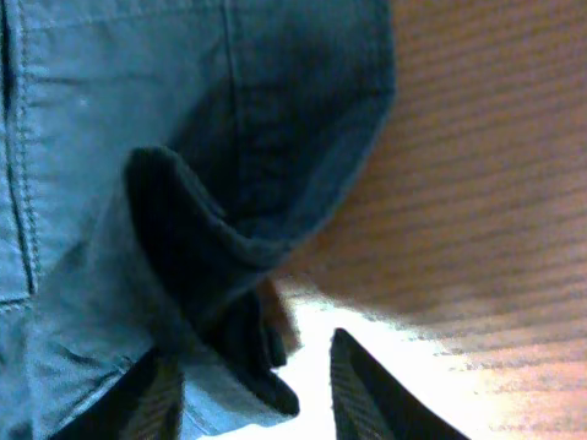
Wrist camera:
hand-cam up/down offset from the gripper's centerline to the navy cloth at x=118, y=141 ... 4.5 centimeters up
fingertips to the navy cloth at x=118, y=141 along approach axis ... 3.5 centimeters
the navy cloth at x=118, y=141 offset from gripper (L/R) ... 3.7 centimeters left
